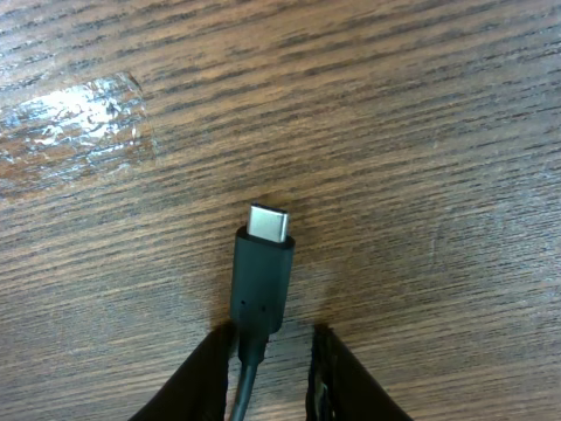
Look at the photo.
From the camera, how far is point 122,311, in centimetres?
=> 9.1 cm or so.
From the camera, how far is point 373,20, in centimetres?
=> 6.5 cm or so.
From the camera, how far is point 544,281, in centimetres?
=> 8.8 cm or so.
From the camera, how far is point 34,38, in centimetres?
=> 6.5 cm or so.
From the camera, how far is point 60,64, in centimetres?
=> 6.7 cm or so.
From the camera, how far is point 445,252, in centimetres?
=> 8.4 cm or so.
